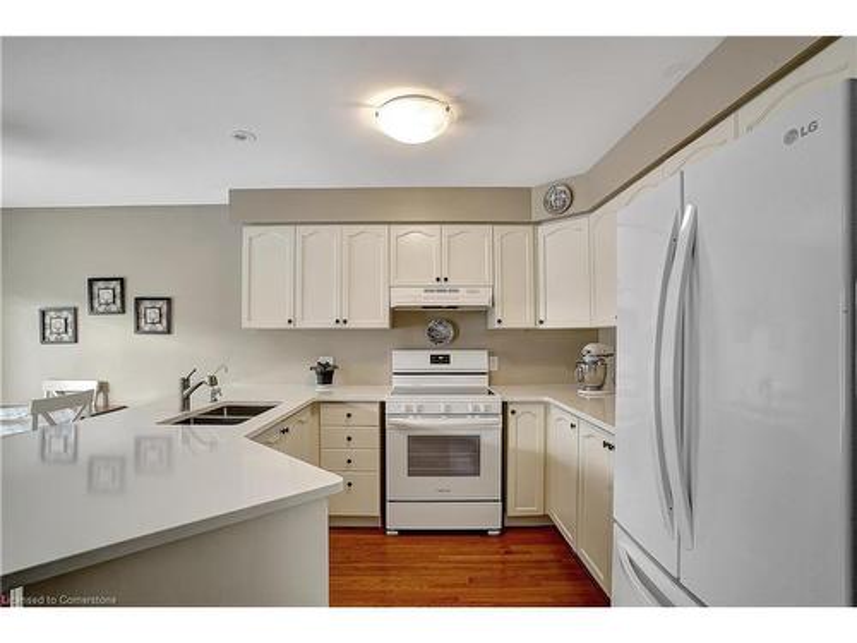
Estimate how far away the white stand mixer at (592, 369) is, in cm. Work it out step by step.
Endpoints: (595, 342), (595, 396)
True size ~ 34.9 cm
Apparent size = 396 - 342 = 54 px
Focal length ~ 430 px
Depth = focal length * true size / apparent size = 430 * 34.9 / 54 = 277.9 cm
